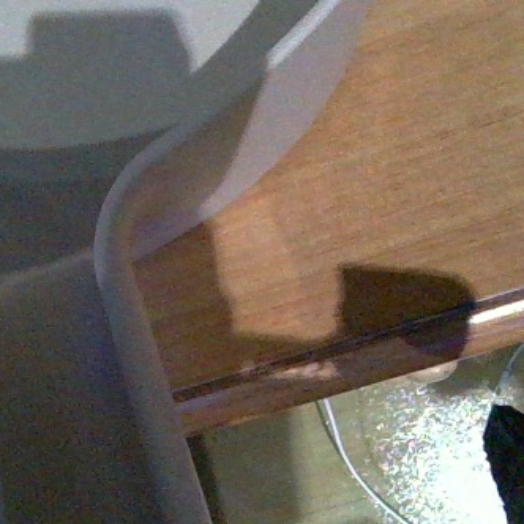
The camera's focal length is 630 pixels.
the beige dustpan seen at (37, 46) L-R distance from jaws: left 53 mm
end effector to the beige dustpan seen at (37, 46) axial: 134 mm
fingers-to-beige dustpan seen at (37, 46) vertical offset, tool frame: up 37 mm
